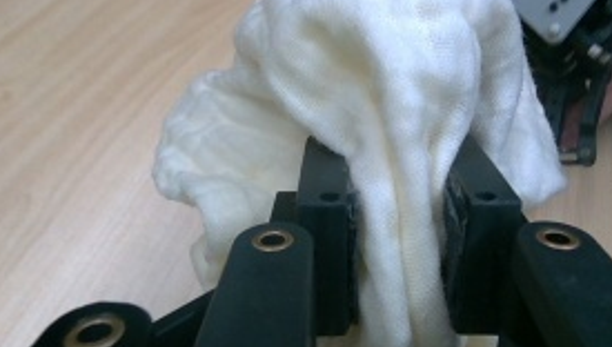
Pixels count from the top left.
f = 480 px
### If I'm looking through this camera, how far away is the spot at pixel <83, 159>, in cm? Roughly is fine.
31 cm.

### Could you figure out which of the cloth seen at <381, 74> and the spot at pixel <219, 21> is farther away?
The spot at pixel <219, 21>.

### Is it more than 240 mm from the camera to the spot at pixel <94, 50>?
Yes.

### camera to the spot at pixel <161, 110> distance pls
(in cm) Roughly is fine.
34 cm.

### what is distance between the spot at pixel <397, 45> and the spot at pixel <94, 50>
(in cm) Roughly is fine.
34 cm.

